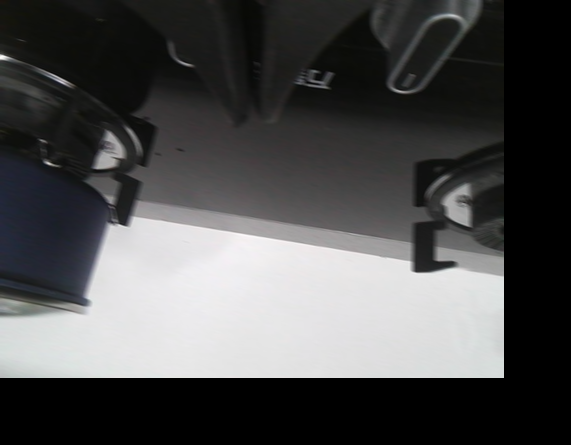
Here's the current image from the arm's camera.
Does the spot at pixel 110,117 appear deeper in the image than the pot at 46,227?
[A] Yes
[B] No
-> A
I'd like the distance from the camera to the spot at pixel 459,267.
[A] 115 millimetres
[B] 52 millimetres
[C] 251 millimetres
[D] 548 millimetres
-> D
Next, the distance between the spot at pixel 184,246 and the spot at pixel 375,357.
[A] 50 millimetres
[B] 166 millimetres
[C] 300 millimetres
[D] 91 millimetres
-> C
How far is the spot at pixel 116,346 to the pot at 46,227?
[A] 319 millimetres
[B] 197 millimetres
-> A
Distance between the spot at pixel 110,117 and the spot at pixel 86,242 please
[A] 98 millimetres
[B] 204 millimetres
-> A
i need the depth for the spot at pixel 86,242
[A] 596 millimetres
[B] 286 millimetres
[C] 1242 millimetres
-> B
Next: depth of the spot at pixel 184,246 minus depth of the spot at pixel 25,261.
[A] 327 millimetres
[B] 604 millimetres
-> A
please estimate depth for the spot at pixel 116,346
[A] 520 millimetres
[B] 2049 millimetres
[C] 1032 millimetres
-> A
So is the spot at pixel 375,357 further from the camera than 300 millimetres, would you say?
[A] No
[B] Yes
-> B
